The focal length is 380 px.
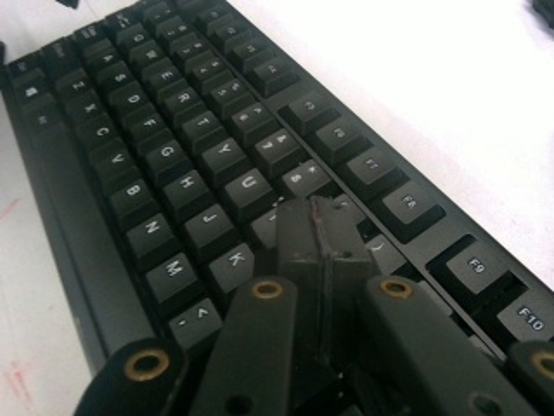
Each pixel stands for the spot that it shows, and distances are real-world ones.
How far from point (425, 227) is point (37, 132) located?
6.59 inches

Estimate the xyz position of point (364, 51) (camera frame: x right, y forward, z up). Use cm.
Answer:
(4.7, 20.1, 8.4)

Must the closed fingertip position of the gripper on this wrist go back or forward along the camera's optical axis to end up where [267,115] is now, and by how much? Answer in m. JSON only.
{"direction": "forward", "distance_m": 0.040}

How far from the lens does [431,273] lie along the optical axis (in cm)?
11.7

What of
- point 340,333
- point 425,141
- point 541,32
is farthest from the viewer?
point 541,32

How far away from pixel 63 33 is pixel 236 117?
0.161 meters

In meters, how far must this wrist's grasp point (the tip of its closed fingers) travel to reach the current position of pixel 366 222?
0.024

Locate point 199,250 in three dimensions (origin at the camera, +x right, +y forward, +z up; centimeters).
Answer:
(-2.6, 12.6, -1.4)

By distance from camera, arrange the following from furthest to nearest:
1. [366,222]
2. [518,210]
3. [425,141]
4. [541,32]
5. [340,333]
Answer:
[541,32]
[425,141]
[518,210]
[366,222]
[340,333]

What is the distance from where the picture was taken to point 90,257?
0.132 m

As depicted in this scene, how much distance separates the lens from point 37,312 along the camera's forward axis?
14.2cm

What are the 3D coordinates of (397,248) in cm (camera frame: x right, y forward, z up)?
(3.8, 12.0, -1.3)

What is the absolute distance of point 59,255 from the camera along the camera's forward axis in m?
0.138

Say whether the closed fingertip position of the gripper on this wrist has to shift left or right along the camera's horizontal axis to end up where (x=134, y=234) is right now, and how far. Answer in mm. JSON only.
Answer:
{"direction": "left", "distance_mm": 58}

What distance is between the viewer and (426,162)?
0.162 metres

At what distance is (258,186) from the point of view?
0.136m

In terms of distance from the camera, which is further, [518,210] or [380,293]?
[518,210]

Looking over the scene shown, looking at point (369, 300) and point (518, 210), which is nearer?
point (369, 300)

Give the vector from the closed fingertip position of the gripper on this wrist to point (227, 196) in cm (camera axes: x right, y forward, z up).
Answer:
(-2.6, 2.4, 1.0)

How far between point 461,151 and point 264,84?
9.0 cm

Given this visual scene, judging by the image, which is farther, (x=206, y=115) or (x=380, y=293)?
(x=206, y=115)

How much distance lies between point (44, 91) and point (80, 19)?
0.296ft

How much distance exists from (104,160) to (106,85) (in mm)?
47

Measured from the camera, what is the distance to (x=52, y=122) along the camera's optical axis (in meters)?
0.169

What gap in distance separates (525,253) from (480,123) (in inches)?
2.50

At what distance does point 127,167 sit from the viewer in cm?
14.9

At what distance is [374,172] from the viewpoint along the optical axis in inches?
5.23
